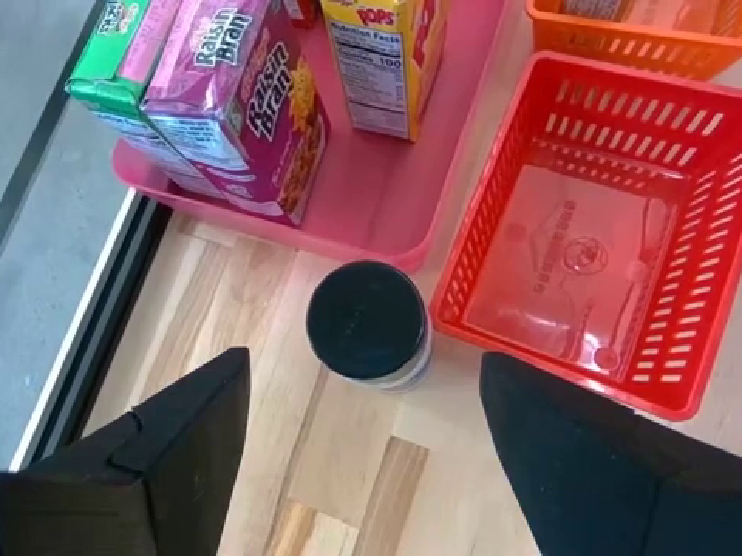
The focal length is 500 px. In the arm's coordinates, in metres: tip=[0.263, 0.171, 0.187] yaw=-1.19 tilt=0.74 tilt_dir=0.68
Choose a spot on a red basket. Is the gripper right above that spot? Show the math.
Red basket: pixel (589, 280)
Going straight down, the gripper lands at: (427, 427)
Error right in the image ≈ 0.092 m
Error up in the image ≈ 0.075 m
Image right, in the arm's axes = (cos(yaw), sin(yaw)) = (cos(-1.19), sin(-1.19)) = (0.372, -0.928)
Image up, in the arm's axes = (-sin(yaw), cos(yaw)) = (0.928, 0.372)
Move = error right * image right + error up * image up = 0.092 * (0.372, -0.928) + 0.075 * (0.928, 0.372) = (0.104, -0.057) m
Goal = tip + move = (0.263, 0.171) + (0.104, -0.057) = (0.367, 0.114) m
Distance to move = sqrt(0.104^2 + (-0.057)^2) = 0.119 m
Lined up (within 0.02 m)? 0.119 >= 0.02, so no
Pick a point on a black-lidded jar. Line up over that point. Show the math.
Black-lidded jar: pixel (370, 334)
Going straight down, the gripper lands at: (427, 427)
Error right in the image ≈ -0.012 m
Error up in the image ≈ 0.025 m
Image right, in the arm's axes = (cos(yaw), sin(yaw)) = (cos(-1.19), sin(-1.19)) = (0.372, -0.928)
Image up, in the arm's axes = (-sin(yaw), cos(yaw)) = (0.928, 0.372)
Move = error right * image right + error up * image up = -0.012 * (0.372, -0.928) + 0.025 * (0.928, 0.372) = (0.019, 0.020) m
Goal = tip + move = (0.263, 0.171) + (0.019, 0.020) = (0.282, 0.191) m
Distance to move = sqrt(0.019^2 + 0.020^2) = 0.028 m
Lined up already (within 0.02 m)? 0.028 >= 0.02, so no
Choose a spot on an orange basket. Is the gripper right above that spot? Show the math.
Orange basket: pixel (690, 45)
Going straight down, the gripper lands at: (427, 427)
Error right in the image ≈ 0.141 m
Error up in the image ≈ 0.169 m
Image right, in the arm's axes = (cos(yaw), sin(yaw)) = (cos(-1.19), sin(-1.19)) = (0.372, -0.928)
Image up, in the arm's axes = (-sin(yaw), cos(yaw)) = (0.928, 0.372)
Move = error right * image right + error up * image up = 0.141 * (0.372, -0.928) + 0.169 * (0.928, 0.372) = (0.209, -0.068) m
Goal = tip + move = (0.263, 0.171) + (0.209, -0.068) = (0.472, 0.103) m
Distance to move = sqrt(0.209^2 + (-0.068)^2) = 0.220 m
Lined up (within 0.02 m)? 0.220 >= 0.02, so no
